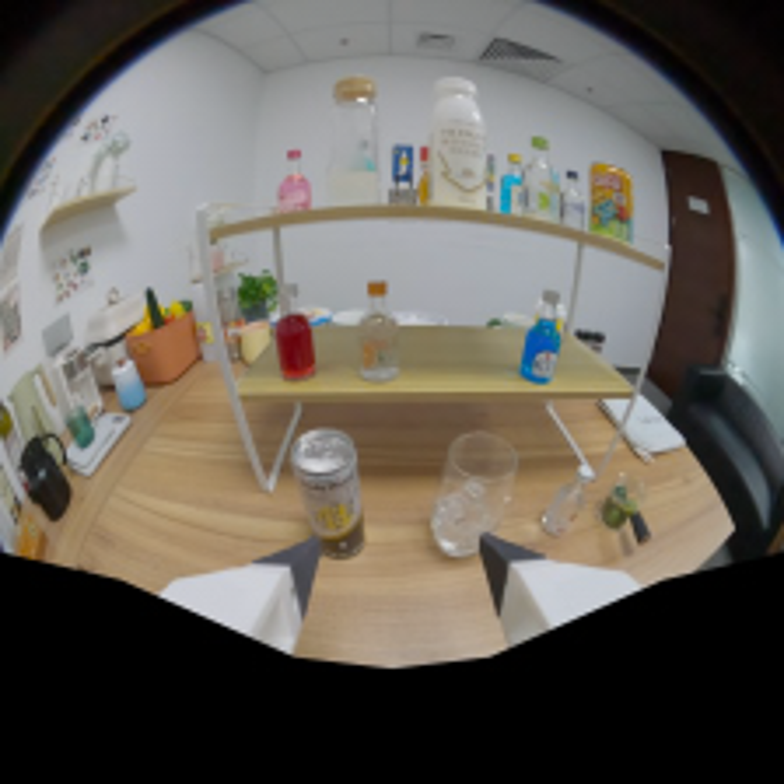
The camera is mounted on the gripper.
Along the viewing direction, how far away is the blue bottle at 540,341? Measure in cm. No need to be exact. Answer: The blue bottle at 540,341 sits 28 cm from the camera.
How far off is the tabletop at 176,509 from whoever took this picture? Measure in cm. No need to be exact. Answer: The range from the camera to the tabletop at 176,509 is 33 cm.
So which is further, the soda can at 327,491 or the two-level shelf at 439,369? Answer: As for the soda can at 327,491 and the two-level shelf at 439,369, the farther away is the two-level shelf.
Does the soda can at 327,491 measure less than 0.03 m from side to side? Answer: No.
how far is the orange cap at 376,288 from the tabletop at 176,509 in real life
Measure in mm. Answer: distance from the tabletop at 176,509 to the orange cap at 376,288 is roughly 390 mm
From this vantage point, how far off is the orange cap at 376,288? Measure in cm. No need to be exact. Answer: Along the camera's viewing axis, the orange cap at 376,288 is 27 cm out.
